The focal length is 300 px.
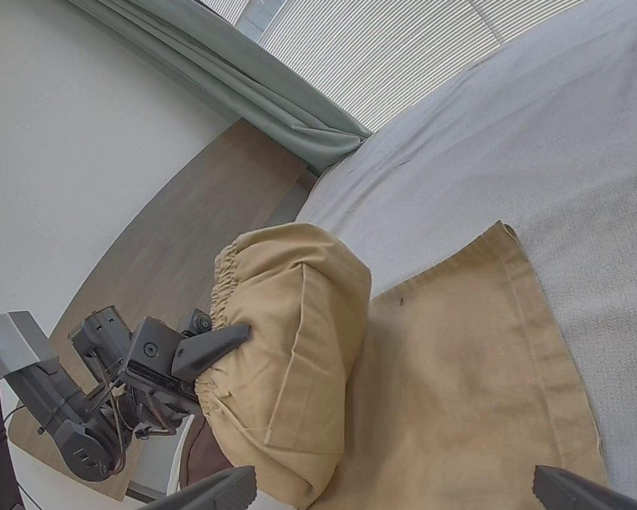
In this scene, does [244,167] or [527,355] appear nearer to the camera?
[527,355]

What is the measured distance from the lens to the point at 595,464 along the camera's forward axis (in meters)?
0.079

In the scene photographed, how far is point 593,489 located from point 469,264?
0.223 m

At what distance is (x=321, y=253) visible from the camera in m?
0.220

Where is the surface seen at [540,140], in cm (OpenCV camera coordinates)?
(25.1, -15.1, 29.2)

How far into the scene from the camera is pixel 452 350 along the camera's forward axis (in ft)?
0.704

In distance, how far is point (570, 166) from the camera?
22.6 centimetres

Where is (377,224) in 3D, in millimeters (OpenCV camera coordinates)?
(99, -54, 519)

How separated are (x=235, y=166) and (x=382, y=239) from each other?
101.8 cm

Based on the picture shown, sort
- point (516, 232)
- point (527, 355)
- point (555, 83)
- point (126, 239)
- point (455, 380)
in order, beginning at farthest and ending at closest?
point (126, 239) > point (555, 83) > point (516, 232) > point (455, 380) > point (527, 355)

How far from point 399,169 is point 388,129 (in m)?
0.516

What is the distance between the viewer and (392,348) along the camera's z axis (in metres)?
0.271

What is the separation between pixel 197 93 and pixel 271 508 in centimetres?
159.1

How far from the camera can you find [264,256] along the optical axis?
0.222 m

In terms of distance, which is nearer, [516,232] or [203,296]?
[516,232]

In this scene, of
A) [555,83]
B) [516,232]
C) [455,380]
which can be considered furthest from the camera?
[555,83]

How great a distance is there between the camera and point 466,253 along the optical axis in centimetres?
24.9

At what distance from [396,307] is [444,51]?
1.161 metres

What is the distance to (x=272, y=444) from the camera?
0.505ft

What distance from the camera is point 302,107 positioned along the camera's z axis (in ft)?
4.165

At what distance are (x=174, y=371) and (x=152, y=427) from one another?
8.7 centimetres

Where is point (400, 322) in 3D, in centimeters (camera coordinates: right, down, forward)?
(8.0, 6.5, 28.3)

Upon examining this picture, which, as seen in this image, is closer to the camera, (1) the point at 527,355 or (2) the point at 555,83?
(1) the point at 527,355
